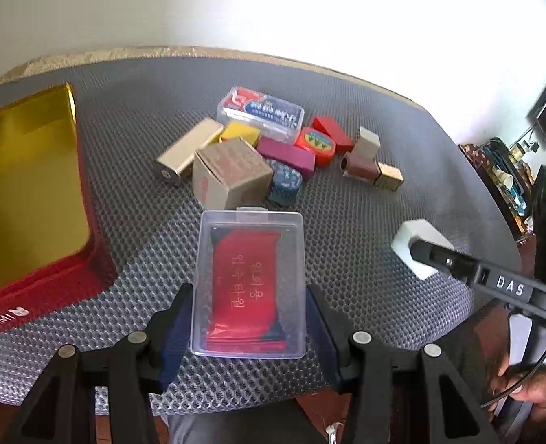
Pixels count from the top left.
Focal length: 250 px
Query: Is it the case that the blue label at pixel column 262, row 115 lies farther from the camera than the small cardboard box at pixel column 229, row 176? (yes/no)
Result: yes
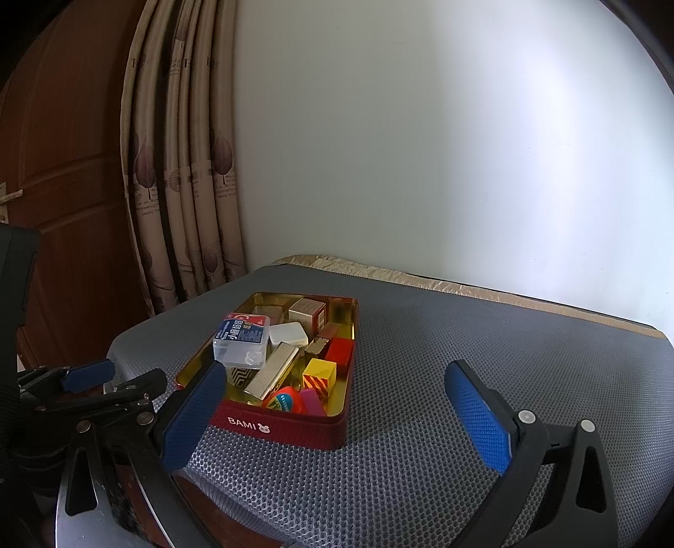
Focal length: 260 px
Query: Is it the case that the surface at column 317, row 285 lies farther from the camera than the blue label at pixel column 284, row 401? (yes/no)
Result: yes
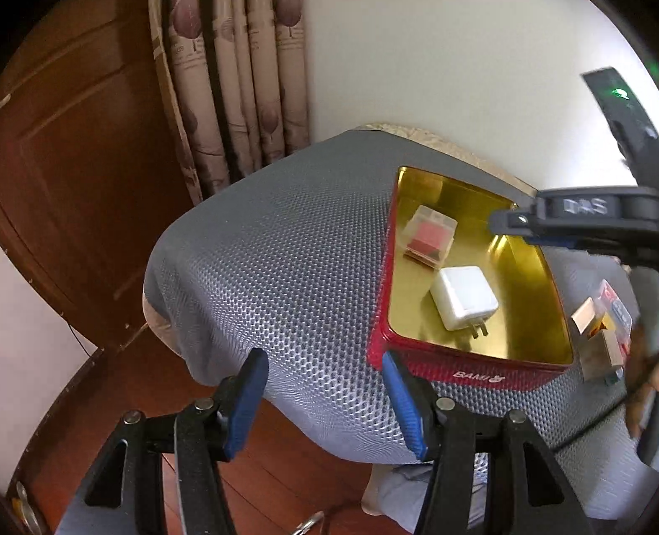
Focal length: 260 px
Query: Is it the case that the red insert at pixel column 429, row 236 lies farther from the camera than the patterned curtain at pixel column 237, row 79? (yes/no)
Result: no
